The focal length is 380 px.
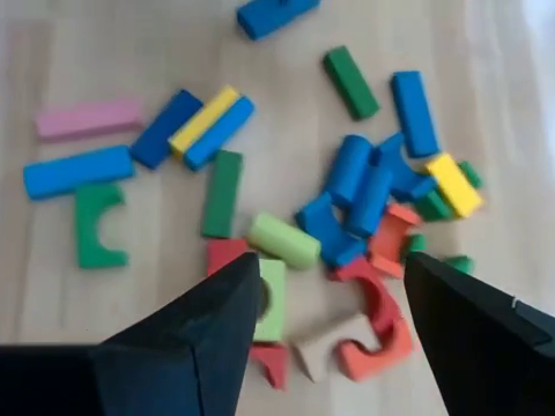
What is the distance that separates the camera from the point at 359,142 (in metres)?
0.338

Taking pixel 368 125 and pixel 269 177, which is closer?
pixel 269 177

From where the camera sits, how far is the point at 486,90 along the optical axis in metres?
0.416

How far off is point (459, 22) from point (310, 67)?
0.206 metres

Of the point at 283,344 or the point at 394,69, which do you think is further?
the point at 394,69

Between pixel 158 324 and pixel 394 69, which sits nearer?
pixel 158 324

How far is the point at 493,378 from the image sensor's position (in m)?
0.066

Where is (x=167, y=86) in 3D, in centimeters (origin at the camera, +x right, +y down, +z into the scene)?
(-9.8, -10.9, 34.2)

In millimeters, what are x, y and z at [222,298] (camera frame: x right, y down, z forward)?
(-11, 18, 75)

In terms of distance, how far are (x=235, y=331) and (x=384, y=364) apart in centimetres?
26.2

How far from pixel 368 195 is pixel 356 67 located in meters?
0.135

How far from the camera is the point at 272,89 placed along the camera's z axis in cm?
36.2

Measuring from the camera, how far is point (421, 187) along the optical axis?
33.7cm

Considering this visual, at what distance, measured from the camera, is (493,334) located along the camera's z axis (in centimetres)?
6.6

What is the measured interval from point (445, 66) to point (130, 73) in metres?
0.330

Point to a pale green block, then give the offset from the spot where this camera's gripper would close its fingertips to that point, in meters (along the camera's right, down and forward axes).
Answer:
[282,240], offset (-0.012, 0.008, 0.198)

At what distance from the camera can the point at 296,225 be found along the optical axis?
33.9cm

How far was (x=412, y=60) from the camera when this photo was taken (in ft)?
1.325
